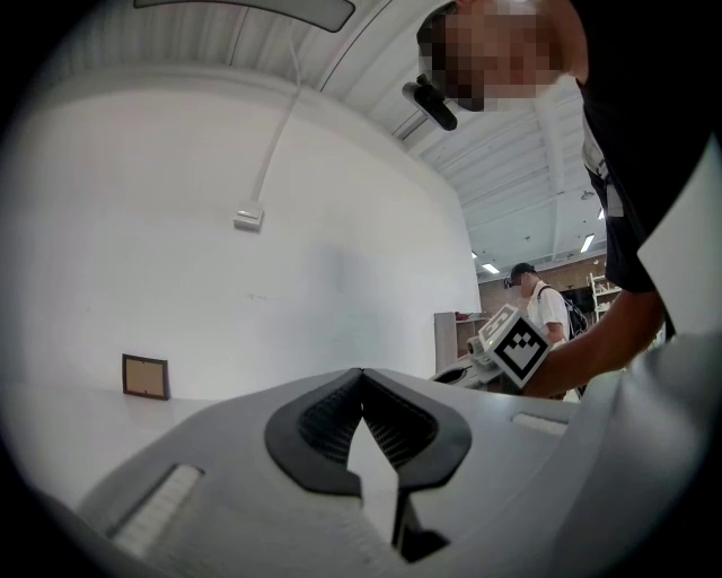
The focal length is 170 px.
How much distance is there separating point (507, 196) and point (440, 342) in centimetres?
277.7

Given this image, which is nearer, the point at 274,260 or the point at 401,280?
the point at 274,260

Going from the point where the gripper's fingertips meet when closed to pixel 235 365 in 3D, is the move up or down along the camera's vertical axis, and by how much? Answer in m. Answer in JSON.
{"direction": "down", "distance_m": 0.191}

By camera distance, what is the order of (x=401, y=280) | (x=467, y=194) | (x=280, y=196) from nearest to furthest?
1. (x=280, y=196)
2. (x=401, y=280)
3. (x=467, y=194)

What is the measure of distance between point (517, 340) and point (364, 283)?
0.651m

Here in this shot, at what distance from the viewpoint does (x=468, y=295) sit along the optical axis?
1496 millimetres

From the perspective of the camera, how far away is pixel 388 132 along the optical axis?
1.318 m

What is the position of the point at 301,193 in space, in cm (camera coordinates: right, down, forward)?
(-26.6, -40.6, 67.3)

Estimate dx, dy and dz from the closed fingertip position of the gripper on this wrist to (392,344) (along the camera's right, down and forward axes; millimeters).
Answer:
(137, 235, 684)

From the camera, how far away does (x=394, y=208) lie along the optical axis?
3.414 feet

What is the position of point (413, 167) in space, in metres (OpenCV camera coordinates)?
(0.488, -1.125, 1.393)

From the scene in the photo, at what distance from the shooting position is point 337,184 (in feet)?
2.634

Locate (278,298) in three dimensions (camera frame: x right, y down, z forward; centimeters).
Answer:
(-28.8, 4.4, 54.6)

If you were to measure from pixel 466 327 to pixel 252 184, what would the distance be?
59.73 inches

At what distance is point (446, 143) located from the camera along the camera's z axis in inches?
56.24

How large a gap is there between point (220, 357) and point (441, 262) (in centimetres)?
142.4

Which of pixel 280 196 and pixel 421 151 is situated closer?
pixel 280 196

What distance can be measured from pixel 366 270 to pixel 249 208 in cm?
54.0

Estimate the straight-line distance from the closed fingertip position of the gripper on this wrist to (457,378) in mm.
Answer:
200

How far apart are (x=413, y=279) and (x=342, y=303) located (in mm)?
510

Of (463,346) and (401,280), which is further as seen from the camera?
(463,346)

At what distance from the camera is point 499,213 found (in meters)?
2.498

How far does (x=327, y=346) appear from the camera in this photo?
0.611 metres

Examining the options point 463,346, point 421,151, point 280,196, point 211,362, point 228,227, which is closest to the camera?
point 211,362

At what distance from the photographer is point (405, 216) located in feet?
3.596

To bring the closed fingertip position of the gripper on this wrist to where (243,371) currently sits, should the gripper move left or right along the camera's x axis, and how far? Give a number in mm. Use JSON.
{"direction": "left", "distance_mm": 377}

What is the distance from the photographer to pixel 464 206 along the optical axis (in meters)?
2.439
